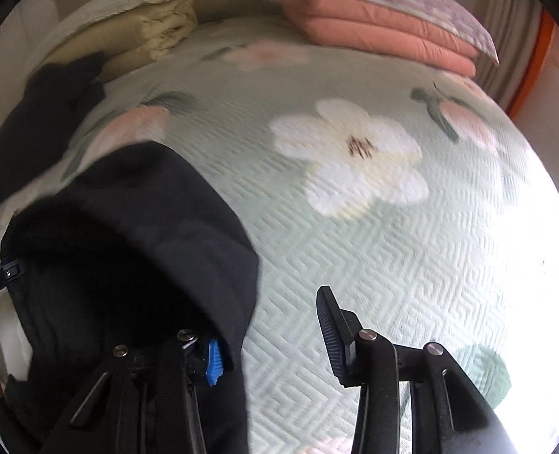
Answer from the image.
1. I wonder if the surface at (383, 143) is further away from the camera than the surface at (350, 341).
yes
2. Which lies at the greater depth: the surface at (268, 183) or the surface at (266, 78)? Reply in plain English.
The surface at (266, 78) is the more distant one.
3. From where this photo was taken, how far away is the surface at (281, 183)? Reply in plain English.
The camera is 188 millimeters from the surface at (281, 183).
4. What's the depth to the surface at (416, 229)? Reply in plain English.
The camera is 175 millimeters from the surface at (416, 229).
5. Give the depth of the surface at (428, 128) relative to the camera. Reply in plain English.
About 244 millimeters from the camera.
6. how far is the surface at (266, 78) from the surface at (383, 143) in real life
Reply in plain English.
Roughly 195 millimeters.
